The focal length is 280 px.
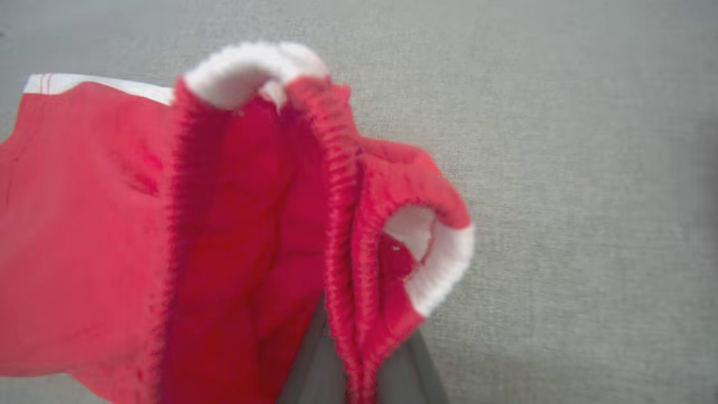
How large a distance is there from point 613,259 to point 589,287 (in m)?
0.015

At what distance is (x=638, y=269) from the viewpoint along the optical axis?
0.099 m

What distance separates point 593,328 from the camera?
3.75 inches

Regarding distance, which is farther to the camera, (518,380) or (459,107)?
(459,107)

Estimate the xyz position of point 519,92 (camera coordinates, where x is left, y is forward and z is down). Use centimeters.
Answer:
(-8.2, 13.7, -5.4)

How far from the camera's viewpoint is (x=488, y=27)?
15.9 centimetres

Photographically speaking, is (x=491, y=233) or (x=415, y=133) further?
(x=415, y=133)

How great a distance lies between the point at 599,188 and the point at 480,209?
4.9 centimetres

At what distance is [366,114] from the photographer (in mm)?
149

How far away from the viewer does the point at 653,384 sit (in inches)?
3.40

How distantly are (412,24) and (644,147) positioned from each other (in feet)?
0.456

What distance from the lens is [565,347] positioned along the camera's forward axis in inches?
3.75

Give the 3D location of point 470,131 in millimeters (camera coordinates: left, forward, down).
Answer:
(-55, 133, -33)

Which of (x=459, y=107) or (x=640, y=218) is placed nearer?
(x=640, y=218)

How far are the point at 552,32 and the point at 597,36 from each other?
0.023 m

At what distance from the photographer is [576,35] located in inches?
5.71

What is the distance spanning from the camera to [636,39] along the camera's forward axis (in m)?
0.137
